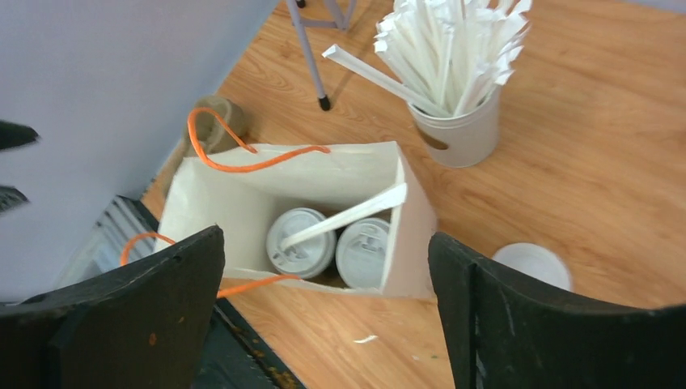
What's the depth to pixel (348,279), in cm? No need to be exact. The depth is 41cm.
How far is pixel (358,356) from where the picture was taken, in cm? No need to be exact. Approximately 49cm.
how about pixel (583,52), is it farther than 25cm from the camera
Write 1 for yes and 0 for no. 1
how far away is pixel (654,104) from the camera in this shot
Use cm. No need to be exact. Around 43cm.
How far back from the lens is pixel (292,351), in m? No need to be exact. About 0.53m from the camera.
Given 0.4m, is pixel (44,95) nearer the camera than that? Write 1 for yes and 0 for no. 0
